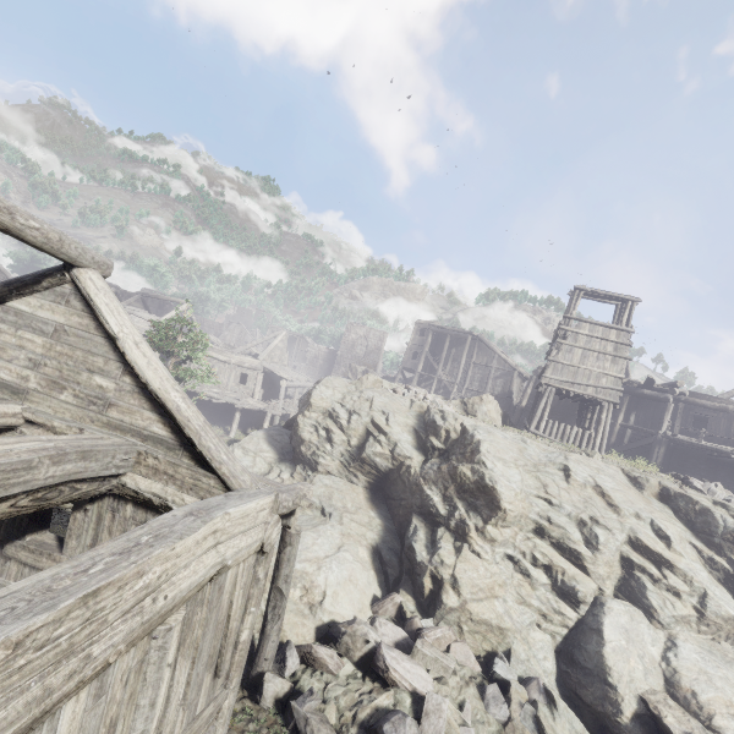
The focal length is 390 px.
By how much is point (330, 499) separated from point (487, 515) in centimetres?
579

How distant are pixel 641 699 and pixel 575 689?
55.9 inches

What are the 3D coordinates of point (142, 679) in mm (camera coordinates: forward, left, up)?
(3680, 2115, -2960)

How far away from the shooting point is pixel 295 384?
33672mm

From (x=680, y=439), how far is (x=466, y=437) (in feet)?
53.2

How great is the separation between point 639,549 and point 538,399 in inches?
393

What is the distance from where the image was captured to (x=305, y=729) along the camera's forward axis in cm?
710

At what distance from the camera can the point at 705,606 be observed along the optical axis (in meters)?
10.9

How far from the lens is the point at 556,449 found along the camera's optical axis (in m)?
15.0

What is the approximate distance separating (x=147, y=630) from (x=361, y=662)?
23.2 ft

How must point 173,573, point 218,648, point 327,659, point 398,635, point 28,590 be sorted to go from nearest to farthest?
point 28,590, point 173,573, point 218,648, point 327,659, point 398,635

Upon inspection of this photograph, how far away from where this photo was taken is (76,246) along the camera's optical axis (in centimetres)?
668

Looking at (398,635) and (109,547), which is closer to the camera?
(109,547)

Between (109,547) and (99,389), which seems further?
(99,389)

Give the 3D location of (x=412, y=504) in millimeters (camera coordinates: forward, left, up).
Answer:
(13373, -1598, -4788)

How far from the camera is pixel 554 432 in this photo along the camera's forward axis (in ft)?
64.8

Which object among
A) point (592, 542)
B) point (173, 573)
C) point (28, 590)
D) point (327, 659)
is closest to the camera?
point (28, 590)

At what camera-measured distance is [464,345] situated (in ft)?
142

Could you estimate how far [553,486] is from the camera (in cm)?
1244

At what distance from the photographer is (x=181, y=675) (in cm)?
433

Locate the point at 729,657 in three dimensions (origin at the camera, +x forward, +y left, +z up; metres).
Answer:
(10.70, -10.35, -8.31)

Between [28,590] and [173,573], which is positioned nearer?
[28,590]

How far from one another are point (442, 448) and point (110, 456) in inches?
422
